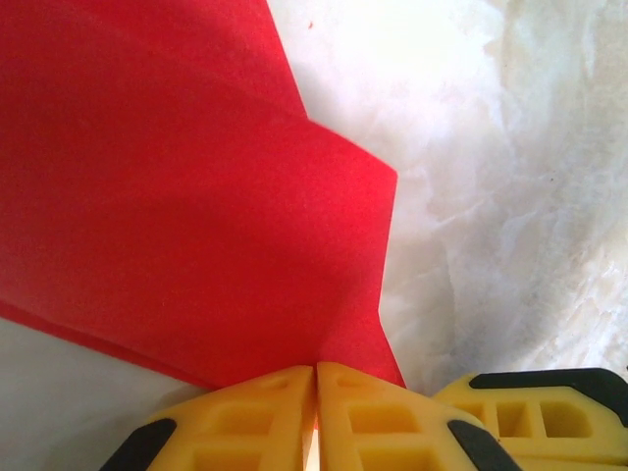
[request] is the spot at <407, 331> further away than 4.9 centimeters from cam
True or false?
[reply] True.
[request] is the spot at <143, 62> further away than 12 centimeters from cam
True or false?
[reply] False.
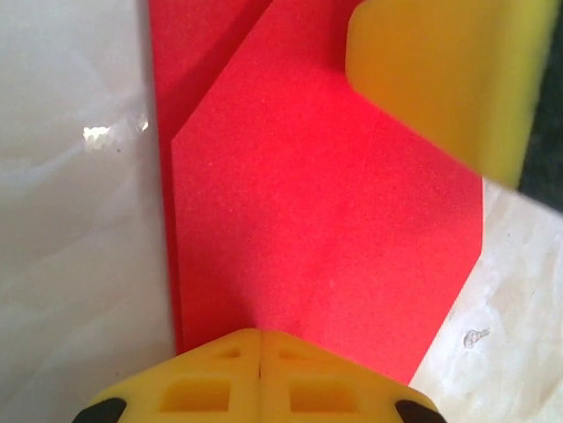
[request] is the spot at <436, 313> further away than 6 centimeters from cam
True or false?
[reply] True.
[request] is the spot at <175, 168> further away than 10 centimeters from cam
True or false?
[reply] False.
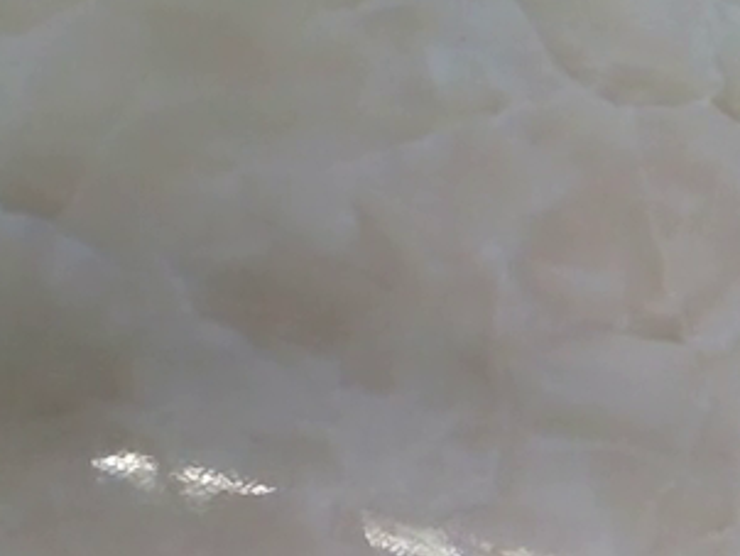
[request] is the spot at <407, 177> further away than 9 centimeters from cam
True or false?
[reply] True.
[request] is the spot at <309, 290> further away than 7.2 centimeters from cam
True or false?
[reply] True.
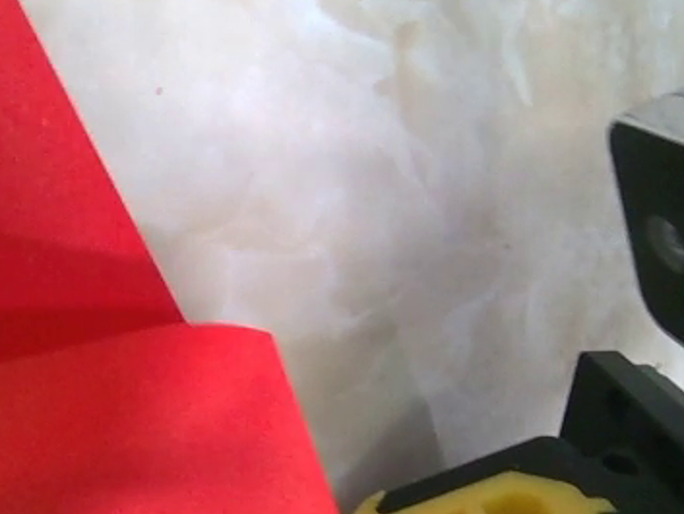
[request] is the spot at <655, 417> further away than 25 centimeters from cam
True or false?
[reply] False.
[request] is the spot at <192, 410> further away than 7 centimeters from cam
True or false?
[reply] True.
